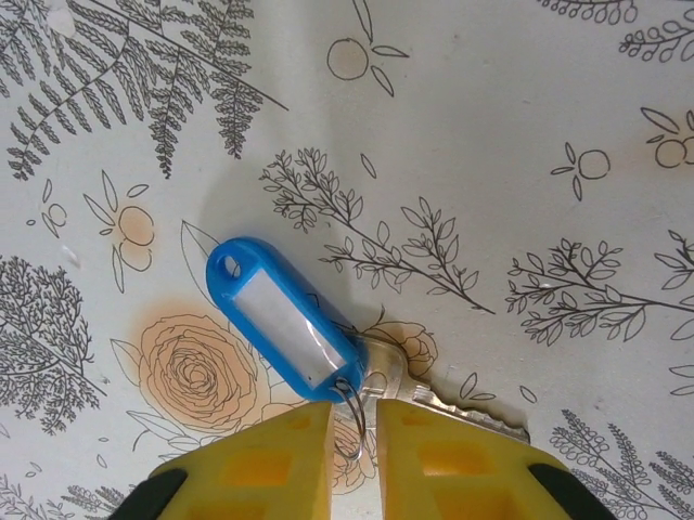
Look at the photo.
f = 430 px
Getting the TCP in line with the blue tag at [277, 326] takes 1.9 cm left and 1.3 cm up.
The approach-axis offset between the TCP and the blue tag at [277, 326] is 1.8 cm.
